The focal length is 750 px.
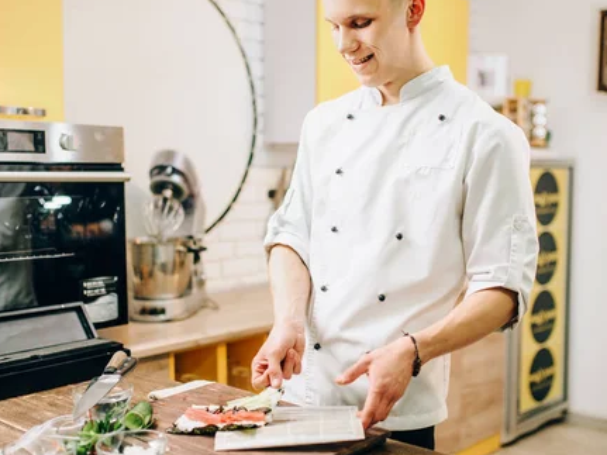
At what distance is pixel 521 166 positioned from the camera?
1563mm

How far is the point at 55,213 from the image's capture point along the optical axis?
7.60 ft

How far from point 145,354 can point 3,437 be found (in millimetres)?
819

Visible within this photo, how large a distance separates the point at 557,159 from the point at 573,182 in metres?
0.17

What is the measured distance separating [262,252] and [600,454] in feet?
6.93

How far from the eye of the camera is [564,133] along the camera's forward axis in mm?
4497

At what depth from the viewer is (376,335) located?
1.65 metres

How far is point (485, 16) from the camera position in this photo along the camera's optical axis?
4.81m

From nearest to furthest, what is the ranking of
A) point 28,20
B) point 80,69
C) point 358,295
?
point 358,295 < point 28,20 < point 80,69

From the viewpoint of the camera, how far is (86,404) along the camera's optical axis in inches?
56.5

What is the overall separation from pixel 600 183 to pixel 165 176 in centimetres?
269

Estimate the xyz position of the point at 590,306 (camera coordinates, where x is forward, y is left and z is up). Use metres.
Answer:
(4.43, -1.69, -0.46)

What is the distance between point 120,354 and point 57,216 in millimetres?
843

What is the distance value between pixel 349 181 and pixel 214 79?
1.77 meters

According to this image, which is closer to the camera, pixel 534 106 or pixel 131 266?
pixel 131 266

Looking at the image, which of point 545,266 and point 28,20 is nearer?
point 28,20

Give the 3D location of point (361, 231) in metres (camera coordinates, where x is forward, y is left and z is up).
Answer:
(1.70, -0.13, -0.01)

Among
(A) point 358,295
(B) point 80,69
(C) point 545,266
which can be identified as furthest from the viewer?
(C) point 545,266

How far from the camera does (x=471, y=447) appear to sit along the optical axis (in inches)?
148

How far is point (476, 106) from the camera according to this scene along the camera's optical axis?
1.63m

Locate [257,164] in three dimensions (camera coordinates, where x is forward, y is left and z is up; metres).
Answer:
(3.56, 0.22, 0.30)

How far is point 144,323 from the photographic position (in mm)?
2701

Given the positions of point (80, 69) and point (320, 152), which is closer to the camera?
point (320, 152)
